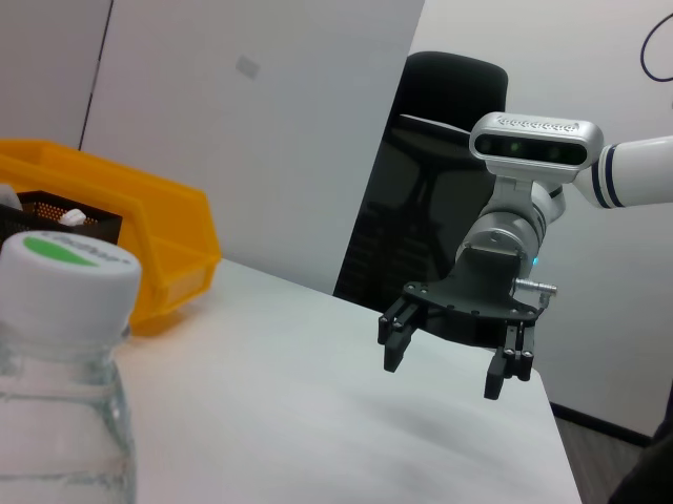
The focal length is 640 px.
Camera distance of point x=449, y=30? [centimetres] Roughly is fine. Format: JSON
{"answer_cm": 238}

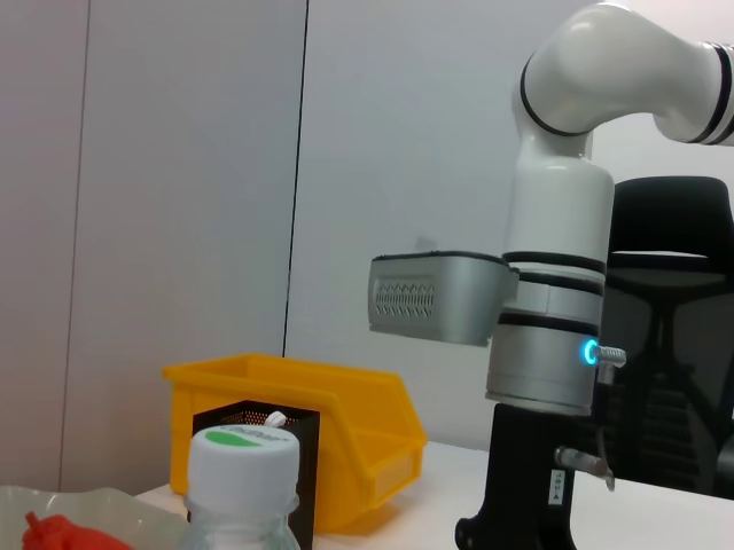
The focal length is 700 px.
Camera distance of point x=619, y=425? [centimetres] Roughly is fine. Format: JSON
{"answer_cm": 165}

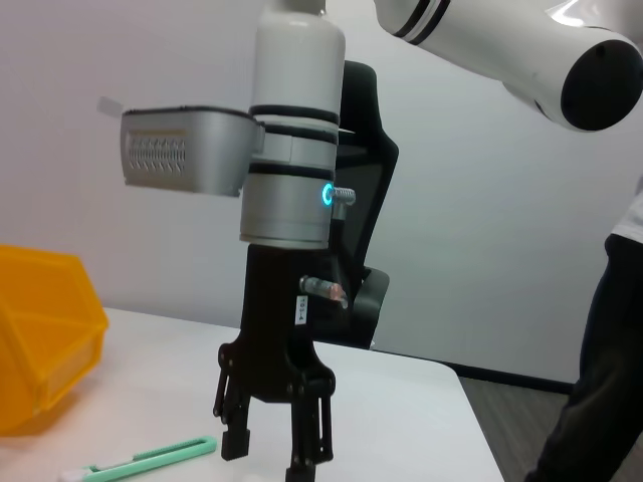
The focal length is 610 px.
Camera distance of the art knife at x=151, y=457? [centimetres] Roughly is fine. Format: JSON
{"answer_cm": 46}

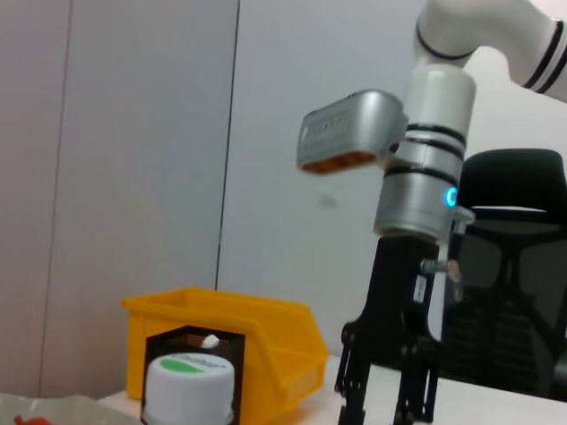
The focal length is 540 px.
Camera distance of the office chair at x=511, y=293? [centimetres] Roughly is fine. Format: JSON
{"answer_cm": 165}

